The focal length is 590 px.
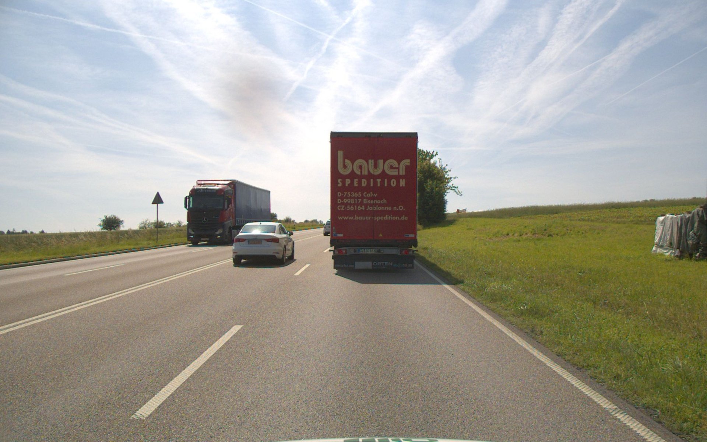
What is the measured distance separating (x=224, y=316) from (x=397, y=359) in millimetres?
3794

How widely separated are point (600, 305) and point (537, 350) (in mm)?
4677

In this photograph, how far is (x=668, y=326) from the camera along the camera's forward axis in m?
8.72

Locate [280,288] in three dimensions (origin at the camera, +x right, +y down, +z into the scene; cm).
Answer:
(-175, 151, 1321)

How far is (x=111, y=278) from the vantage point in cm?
1555

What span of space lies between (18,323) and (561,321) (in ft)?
26.0

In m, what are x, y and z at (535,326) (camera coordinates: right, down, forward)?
(2.51, 1.49, 8.48)

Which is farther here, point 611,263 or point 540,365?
point 611,263

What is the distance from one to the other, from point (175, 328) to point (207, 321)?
59 centimetres

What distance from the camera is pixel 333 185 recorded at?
55.7 feet

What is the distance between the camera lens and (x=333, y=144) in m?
17.0

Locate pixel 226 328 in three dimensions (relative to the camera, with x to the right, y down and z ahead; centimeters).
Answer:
(-186, 148, 834)

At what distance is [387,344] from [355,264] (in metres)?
9.76

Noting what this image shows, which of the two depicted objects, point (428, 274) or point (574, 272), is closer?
point (574, 272)

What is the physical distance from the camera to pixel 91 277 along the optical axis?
16.0 meters

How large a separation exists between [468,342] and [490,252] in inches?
777

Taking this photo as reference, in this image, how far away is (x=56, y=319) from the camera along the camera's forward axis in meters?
9.04

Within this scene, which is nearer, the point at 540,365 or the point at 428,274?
the point at 540,365

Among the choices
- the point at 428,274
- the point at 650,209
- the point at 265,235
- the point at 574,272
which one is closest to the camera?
the point at 574,272

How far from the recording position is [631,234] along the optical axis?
37647 millimetres

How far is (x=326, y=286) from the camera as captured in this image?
13.6 metres

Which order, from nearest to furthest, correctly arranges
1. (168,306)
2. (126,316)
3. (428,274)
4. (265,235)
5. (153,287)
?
(126,316), (168,306), (153,287), (428,274), (265,235)

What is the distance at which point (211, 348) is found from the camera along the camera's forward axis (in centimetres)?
697
